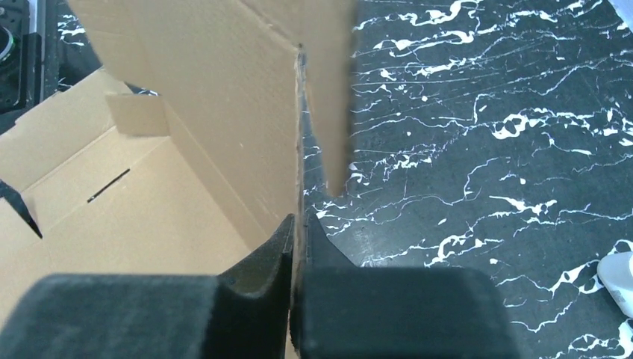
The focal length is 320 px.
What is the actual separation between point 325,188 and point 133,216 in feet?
0.703

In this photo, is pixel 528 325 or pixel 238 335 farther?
pixel 528 325

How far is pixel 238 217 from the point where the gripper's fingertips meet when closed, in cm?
19.9

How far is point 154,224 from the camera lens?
350 millimetres

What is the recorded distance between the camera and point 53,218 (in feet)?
1.186

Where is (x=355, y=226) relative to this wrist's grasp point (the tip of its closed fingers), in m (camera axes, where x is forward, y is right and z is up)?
(0.186, 0.048, -0.028)

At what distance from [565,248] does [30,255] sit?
0.554m

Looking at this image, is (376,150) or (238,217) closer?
(238,217)

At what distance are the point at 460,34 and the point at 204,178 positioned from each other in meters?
0.351

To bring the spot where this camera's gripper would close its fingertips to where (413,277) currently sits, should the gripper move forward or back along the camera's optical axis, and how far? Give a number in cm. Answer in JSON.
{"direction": "back", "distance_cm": 11.6}

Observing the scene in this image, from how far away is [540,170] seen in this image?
1.100 feet

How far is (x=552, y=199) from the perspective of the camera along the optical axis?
325 mm

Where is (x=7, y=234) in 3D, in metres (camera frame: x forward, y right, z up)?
(0.355, -0.343, -0.057)

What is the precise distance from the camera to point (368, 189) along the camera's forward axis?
13.63 inches

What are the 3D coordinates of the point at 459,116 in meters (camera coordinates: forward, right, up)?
(0.362, 0.160, 0.075)

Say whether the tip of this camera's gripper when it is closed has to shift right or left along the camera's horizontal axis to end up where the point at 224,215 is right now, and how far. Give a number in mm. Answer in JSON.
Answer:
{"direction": "left", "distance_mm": 91}

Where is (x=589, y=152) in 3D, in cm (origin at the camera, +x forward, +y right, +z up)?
(33.7, 28.7, 3.2)

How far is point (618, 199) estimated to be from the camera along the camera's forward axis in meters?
0.320

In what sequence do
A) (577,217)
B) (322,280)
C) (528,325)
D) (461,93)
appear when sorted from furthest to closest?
(461,93) > (577,217) > (528,325) > (322,280)

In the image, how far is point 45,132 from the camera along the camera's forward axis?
0.365 m

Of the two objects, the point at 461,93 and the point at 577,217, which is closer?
the point at 577,217

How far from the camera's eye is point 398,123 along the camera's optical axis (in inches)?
14.42

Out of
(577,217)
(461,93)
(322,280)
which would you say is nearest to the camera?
(322,280)

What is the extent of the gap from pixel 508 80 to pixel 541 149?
90 millimetres

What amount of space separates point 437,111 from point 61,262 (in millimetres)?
445

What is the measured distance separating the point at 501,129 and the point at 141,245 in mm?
410

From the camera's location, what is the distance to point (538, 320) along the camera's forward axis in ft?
0.963
